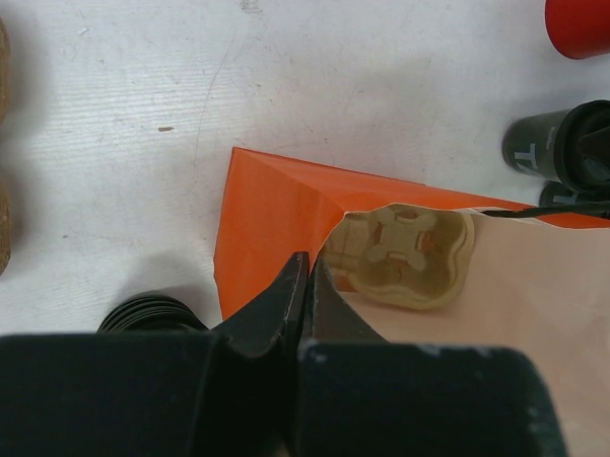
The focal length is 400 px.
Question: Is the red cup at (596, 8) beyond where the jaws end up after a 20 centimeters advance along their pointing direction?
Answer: yes

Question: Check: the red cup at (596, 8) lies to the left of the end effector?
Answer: no

